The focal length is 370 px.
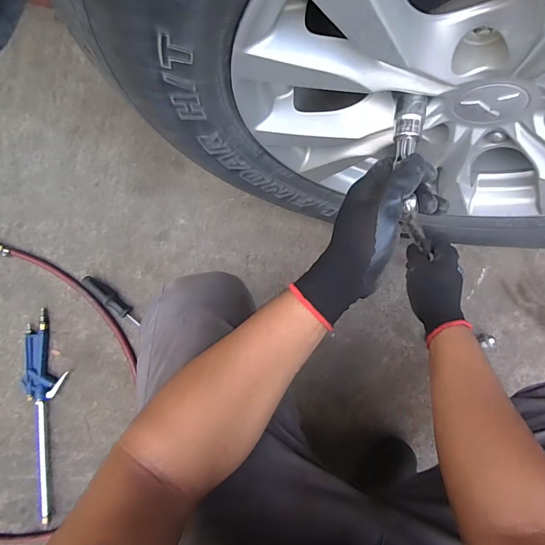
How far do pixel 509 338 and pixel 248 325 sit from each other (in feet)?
2.148

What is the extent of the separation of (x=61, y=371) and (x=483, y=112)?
2.536 ft

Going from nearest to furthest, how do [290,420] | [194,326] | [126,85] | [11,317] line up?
[126,85] → [194,326] → [290,420] → [11,317]

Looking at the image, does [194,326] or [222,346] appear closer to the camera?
[222,346]

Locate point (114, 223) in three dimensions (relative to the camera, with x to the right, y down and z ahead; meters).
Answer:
(-0.315, -0.097, 0.729)

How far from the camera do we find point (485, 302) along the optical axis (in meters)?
0.766

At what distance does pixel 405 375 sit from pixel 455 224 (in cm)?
31.8

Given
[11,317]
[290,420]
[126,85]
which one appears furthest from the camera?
[11,317]

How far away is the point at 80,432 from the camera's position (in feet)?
2.258

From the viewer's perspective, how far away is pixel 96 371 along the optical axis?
70.0cm

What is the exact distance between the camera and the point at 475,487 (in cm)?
33.5

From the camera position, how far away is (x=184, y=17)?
237 millimetres

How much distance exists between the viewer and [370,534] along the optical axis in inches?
15.71

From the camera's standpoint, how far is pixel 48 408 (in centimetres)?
68.1

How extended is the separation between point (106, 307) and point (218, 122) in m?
0.455

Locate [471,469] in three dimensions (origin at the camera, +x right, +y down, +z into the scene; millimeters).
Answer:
(188, 187, 346)

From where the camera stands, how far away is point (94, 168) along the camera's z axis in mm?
731

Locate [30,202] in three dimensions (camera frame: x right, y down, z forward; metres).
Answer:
(-0.478, -0.138, 0.722)

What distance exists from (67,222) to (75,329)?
0.211 m

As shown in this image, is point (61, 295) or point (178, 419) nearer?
point (178, 419)

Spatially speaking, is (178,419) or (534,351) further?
(534,351)

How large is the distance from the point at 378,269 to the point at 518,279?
59.3cm

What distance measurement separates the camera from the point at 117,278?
2.340 ft
